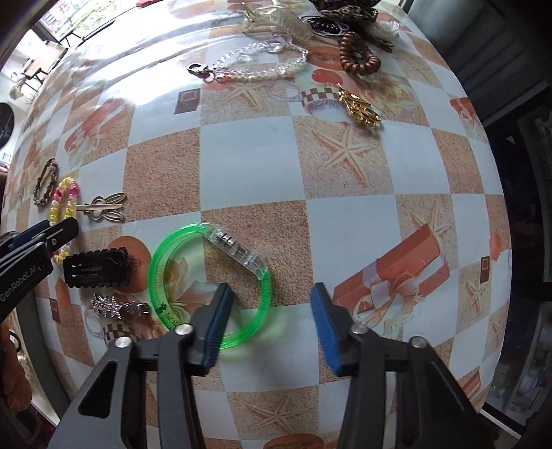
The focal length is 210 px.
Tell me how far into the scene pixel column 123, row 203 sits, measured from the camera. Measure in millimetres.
132 mm
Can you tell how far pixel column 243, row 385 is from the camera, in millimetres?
122 mm
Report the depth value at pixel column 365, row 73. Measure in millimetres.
129 mm
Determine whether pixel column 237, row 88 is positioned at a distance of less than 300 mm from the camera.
Yes
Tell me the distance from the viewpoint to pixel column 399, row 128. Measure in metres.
0.136 m
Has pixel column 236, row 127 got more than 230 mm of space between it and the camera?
No
